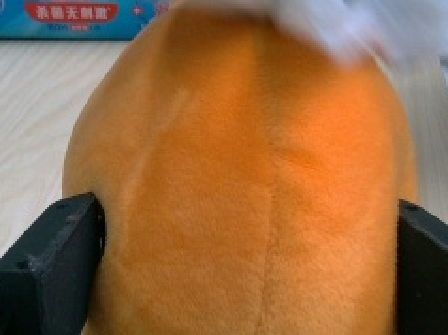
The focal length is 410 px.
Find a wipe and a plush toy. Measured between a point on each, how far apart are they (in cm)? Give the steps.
Wipe: pixel (388, 14), depth ≈ 8.4 cm
Plush toy: pixel (241, 159), depth ≈ 7.3 cm
Gap in the image plane ≈ 4.5 cm
Depth gap = 8.4 − 7.3 = 1.1 cm
Straight-line distance = √(gap in the image plane² + depth gap²) = √(4.5² + 1.1²) = 4.6 cm
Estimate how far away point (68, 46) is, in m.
0.292
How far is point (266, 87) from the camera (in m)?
0.077
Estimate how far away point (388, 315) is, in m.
0.077
